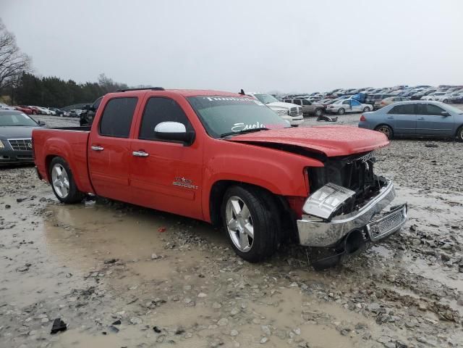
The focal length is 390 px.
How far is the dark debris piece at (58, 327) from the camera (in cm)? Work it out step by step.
Opposite edges: (51, 327), (67, 327)
Real span ≈ 12.0 cm
Span in pixels = 67 − 51 = 16 px
Distance = focal length × real span / span in pixels = 390 × 12.0 / 16 = 292.5 cm
